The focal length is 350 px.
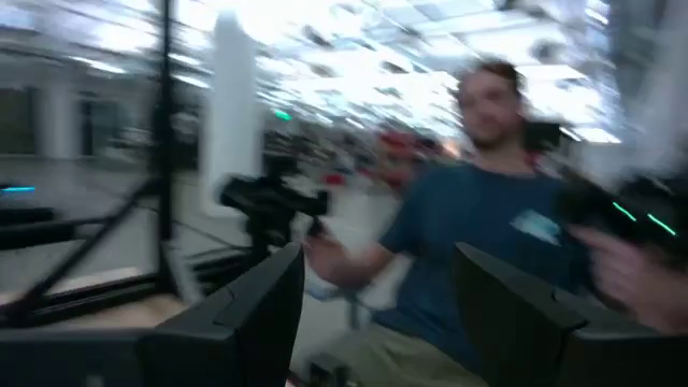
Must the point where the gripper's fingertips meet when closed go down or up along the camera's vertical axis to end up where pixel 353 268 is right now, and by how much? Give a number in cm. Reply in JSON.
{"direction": "down", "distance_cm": 13.0}

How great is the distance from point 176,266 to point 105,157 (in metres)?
3.859

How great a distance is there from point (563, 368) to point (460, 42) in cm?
460.2

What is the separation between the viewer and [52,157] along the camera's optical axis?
3624 millimetres

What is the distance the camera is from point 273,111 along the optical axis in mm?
4302

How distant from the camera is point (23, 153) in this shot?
11.296 ft

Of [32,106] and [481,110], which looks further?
[32,106]

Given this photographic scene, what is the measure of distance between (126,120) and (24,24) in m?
1.242

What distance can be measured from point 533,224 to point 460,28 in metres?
4.117

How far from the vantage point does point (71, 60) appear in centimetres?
358.3

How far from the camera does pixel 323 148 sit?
432.5 cm

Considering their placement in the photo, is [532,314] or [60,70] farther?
[60,70]

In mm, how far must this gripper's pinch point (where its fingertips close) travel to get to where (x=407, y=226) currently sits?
620

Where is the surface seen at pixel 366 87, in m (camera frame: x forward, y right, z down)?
(4.431, 0.241, -1.397)

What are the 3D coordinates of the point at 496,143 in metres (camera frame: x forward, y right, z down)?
(0.641, 0.275, -0.099)

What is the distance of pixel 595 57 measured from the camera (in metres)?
3.538

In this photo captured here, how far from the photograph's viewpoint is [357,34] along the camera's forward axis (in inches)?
169.68

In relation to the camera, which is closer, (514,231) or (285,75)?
(514,231)

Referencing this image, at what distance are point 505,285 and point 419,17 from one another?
4.692m

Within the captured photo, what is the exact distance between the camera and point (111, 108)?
371.4 cm

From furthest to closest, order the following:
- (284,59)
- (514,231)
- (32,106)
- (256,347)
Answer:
(284,59), (32,106), (514,231), (256,347)

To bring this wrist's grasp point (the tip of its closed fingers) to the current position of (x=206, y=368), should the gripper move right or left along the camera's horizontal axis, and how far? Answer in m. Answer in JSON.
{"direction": "left", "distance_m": 0.029}

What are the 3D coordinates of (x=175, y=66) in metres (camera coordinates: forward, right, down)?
(0.628, -0.311, -0.239)

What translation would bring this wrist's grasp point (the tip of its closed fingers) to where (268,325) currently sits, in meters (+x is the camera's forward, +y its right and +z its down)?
(-0.038, -0.026, 0.007)

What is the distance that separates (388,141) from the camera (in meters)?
4.257

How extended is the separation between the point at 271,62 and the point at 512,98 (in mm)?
4250

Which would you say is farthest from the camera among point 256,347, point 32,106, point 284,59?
point 284,59
